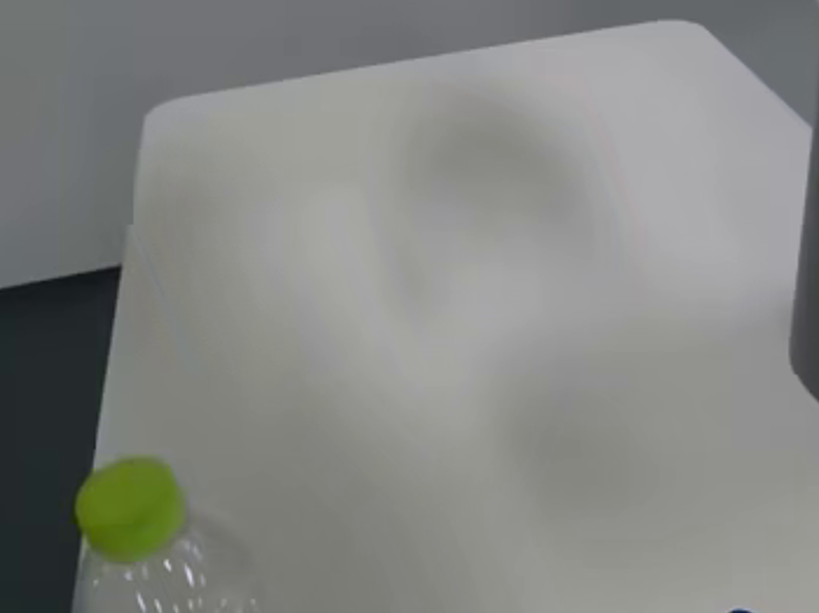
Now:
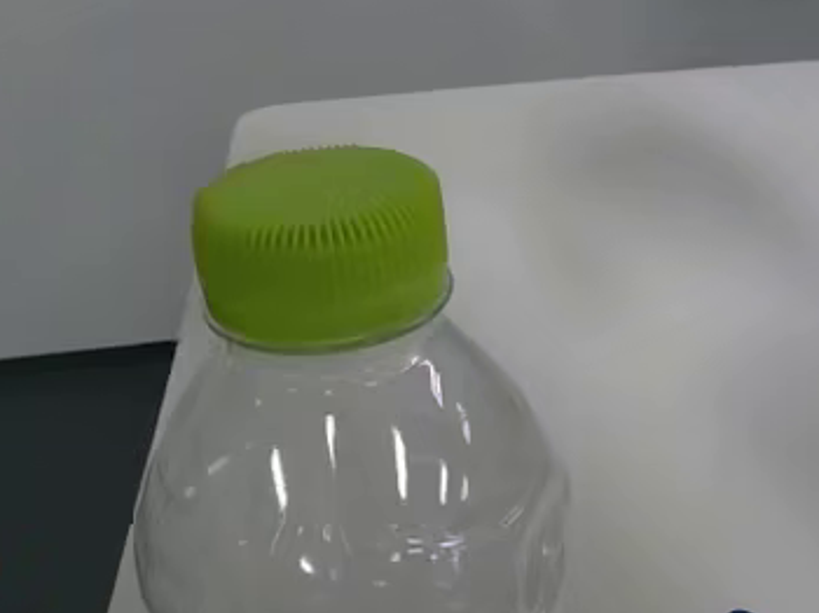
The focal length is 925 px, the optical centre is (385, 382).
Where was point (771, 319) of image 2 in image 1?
[546, 316]
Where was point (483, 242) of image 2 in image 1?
[342, 251]
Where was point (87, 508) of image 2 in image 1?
[59, 432]
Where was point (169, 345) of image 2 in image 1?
[115, 270]
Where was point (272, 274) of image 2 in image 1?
[107, 537]
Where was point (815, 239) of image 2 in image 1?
[597, 235]
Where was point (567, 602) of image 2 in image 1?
[368, 557]
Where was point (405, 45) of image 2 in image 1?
out of view
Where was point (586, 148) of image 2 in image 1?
[436, 142]
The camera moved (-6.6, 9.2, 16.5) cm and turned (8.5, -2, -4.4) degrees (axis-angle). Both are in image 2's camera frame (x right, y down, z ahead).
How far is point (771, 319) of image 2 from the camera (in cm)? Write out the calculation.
In image 1: (546, 316)
Lens distortion: small
Corrected for the turn = (546, 316) rotated by (-8.5, 2, 4.4) degrees = (579, 467)
Shift in x = 579 - 771 = -192 px
Pixels from centre = 579 - 385 = 194 px
Depth = (focal length · move right - pixels from centre · move ahead) / shift = (925 · (-6.6) - 194 · 16.5) / (-192) = (-6105 - 3201) / (-192) = -9306 / (-192) = 48.5 cm
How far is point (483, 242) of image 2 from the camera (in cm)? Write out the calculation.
In image 1: (342, 251)
Lens distortion: small
Corrected for the turn = (342, 251) rotated by (-8.5, 2, 4.4) degrees = (379, 387)
Shift in y = 387 - 242 = 145 px
Pixels from centre = 387 - 382 = 5 px
Depth = (focal length · move down - pixels from centre · move ahead) / shift = (925 · 9.2 - 5 · 16.5) / 145 = (8510 - 82.5) / 145 = 8427.5 / 145 = 58.1 cm
